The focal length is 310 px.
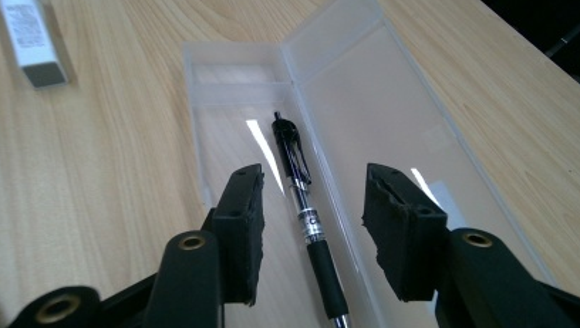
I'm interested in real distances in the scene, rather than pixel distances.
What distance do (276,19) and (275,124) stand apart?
133 millimetres

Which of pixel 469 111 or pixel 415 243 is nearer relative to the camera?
pixel 415 243

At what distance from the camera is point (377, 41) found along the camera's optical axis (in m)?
0.19

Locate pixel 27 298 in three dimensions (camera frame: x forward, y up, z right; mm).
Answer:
(135, -60, -117)

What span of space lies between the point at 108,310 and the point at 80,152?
0.15 meters

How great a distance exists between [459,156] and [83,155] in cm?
20.2

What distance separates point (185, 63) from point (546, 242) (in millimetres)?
287

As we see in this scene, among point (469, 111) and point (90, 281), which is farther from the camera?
point (469, 111)

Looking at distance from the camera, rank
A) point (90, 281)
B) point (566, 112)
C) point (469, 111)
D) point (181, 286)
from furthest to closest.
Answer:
1. point (566, 112)
2. point (469, 111)
3. point (90, 281)
4. point (181, 286)

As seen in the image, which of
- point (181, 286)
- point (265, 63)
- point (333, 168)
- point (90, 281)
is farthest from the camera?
point (265, 63)

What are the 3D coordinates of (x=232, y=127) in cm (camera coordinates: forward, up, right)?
(20.9, 2.5, -3.9)

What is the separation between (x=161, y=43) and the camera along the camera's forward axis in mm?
236

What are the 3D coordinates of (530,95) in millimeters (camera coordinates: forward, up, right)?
(316, 70, 247)

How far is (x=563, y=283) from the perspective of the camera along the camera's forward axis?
0.671 feet

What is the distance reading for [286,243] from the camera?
175 mm

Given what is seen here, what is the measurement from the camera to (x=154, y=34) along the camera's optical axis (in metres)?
0.24

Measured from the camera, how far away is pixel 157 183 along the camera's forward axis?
17.6 cm

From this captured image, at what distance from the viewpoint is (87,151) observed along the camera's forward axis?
17.7cm

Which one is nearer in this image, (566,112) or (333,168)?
(333,168)

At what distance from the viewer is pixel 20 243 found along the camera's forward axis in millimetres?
145

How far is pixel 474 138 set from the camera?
0.26m

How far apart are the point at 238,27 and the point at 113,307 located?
25.3 cm

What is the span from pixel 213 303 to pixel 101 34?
9.70 inches
